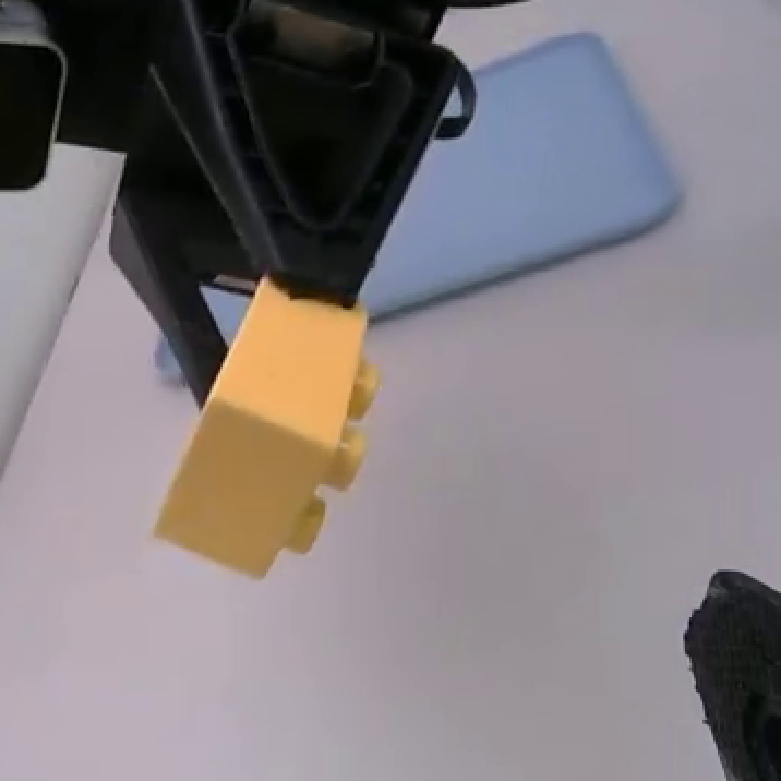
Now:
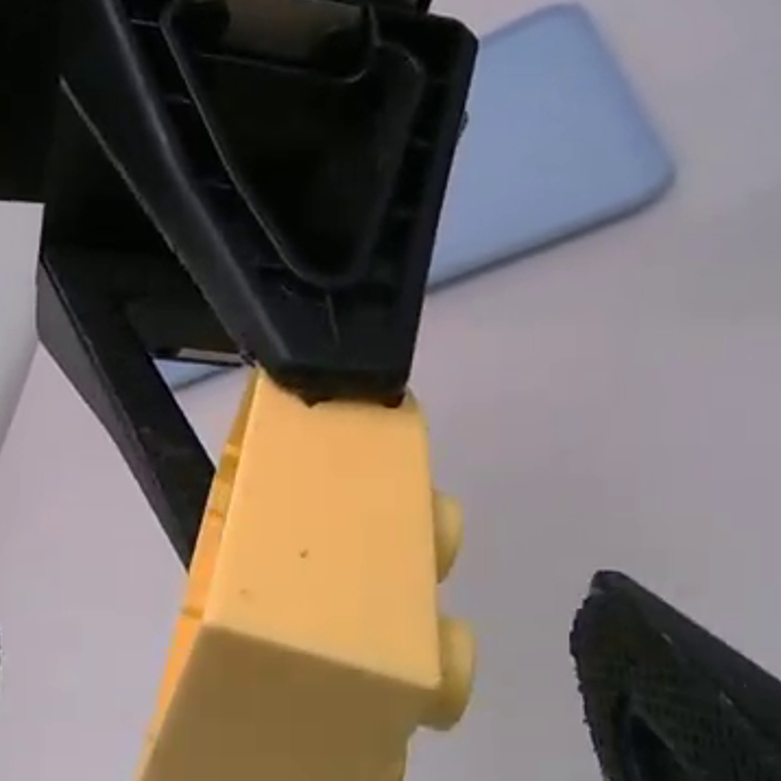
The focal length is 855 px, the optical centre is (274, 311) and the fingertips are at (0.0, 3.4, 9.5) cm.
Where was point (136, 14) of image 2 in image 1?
[209, 27]
